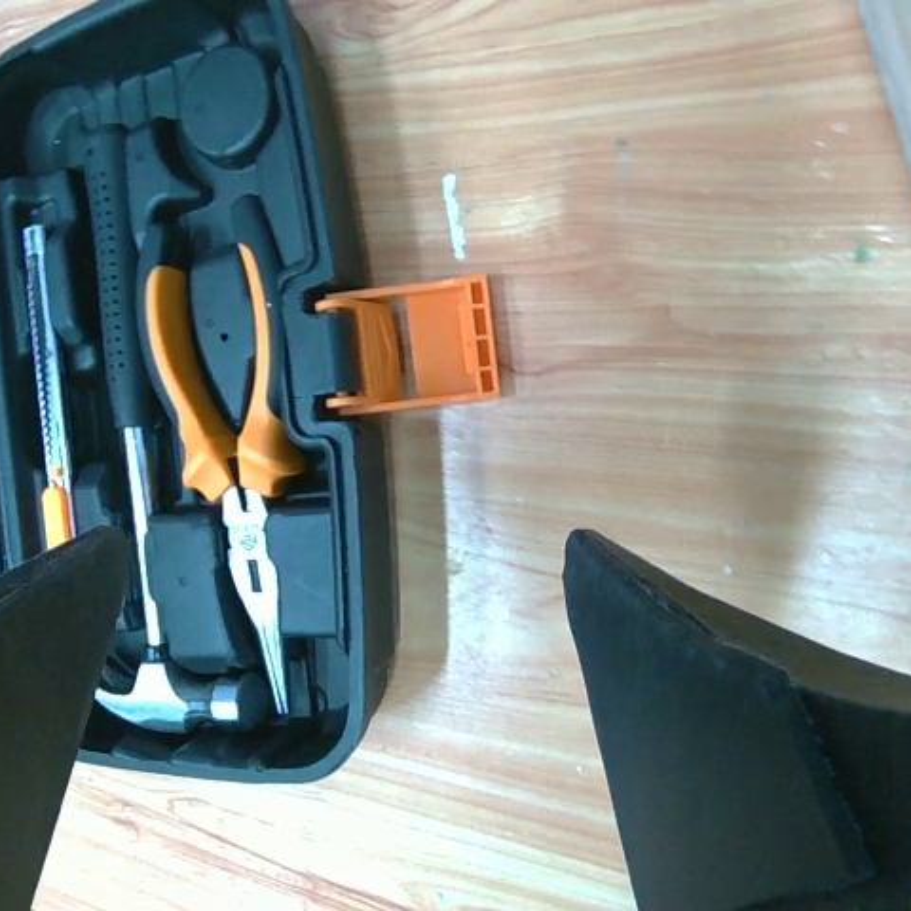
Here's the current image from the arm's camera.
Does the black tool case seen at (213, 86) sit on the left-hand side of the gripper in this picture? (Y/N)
Y
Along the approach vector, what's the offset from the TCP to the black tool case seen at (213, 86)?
0.160 m
